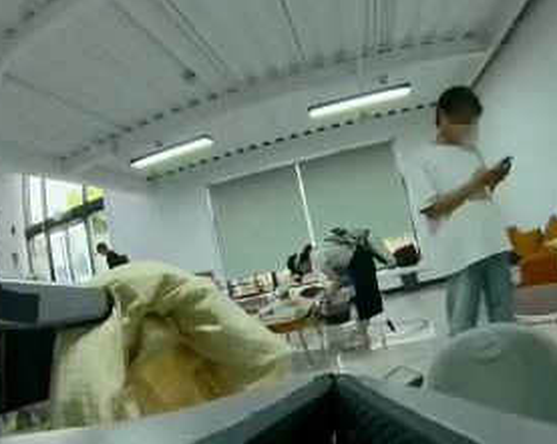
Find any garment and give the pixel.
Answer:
(169, 336)
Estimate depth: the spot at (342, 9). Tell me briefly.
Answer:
The estimated depth of the spot at (342, 9) from the camera is 2.17m.
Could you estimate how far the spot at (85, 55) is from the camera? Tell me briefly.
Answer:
The spot at (85, 55) appears at a camera distance of 2.20m.
